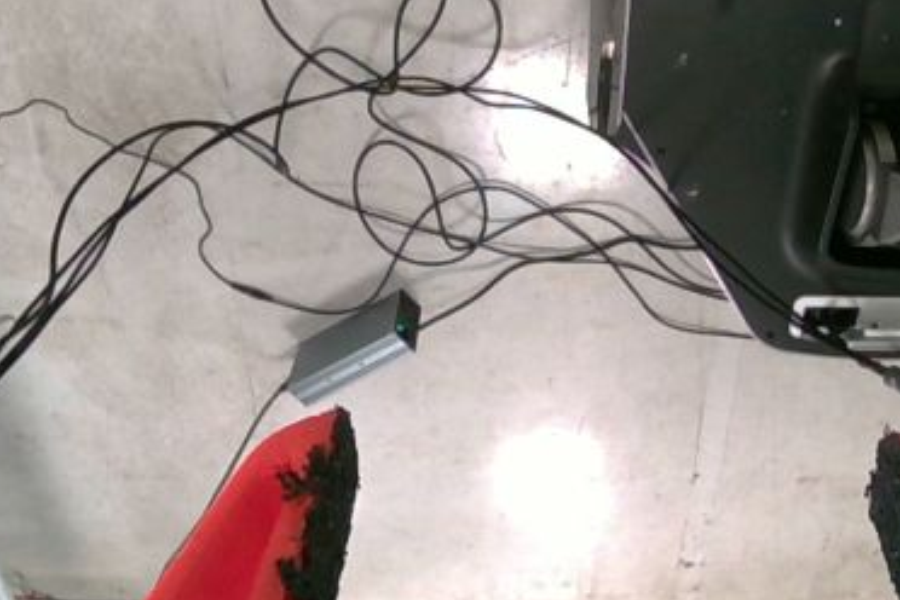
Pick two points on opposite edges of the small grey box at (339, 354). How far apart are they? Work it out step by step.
True span: about 22.6 cm
Opposite edges: (286, 384), (419, 311)
Span in pixels = sqrt((419 - 286)^2 + (384 - 311)^2) = 152 px
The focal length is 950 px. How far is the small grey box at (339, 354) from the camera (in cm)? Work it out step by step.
Distance = focal length * true span / span in pixels = 950 * 22.6 / 152 = 141.2 cm
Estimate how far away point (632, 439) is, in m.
1.601
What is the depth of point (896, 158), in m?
0.849
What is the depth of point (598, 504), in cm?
170.1
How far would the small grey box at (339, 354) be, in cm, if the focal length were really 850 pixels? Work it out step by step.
Distance = focal length * true span / span in pixels = 850 * 22.6 / 152 = 126.4 cm
